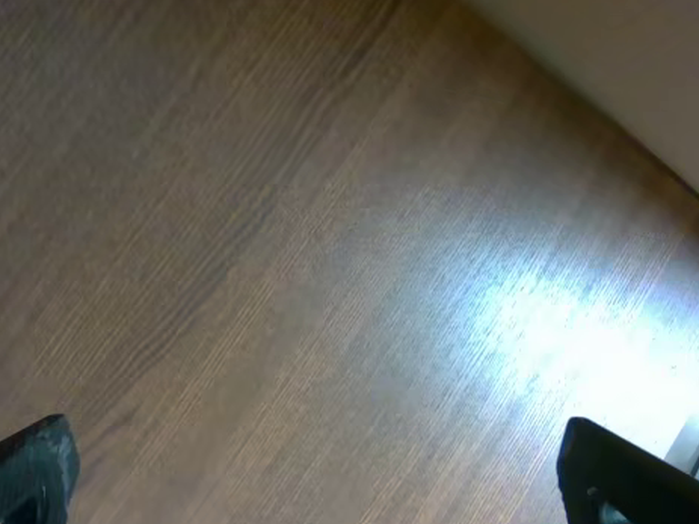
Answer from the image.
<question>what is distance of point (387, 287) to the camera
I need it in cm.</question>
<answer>35.8 cm, roughly.</answer>
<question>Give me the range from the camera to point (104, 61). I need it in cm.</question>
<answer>I'd estimate 30.9 cm.</answer>
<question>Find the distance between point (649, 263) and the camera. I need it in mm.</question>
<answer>406 mm.</answer>
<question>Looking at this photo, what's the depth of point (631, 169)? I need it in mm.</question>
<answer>Approximately 399 mm.</answer>
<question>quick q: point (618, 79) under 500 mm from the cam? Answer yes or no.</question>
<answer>Yes.</answer>
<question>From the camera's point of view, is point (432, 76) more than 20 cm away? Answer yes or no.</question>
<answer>Yes.</answer>
